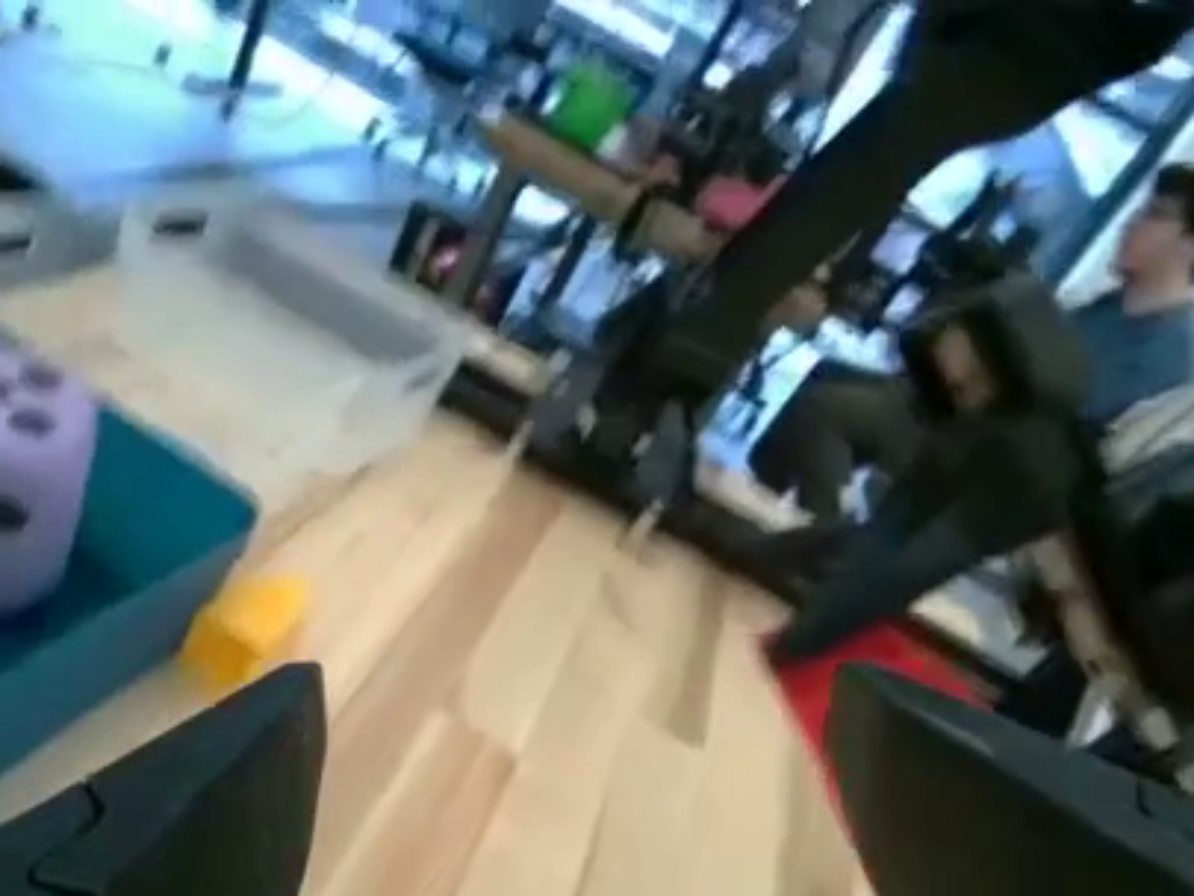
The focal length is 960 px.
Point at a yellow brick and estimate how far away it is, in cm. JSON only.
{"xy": [246, 623], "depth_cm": 38.7}
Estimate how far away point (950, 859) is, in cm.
8.3
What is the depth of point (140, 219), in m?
0.552
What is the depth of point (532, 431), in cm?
68.9
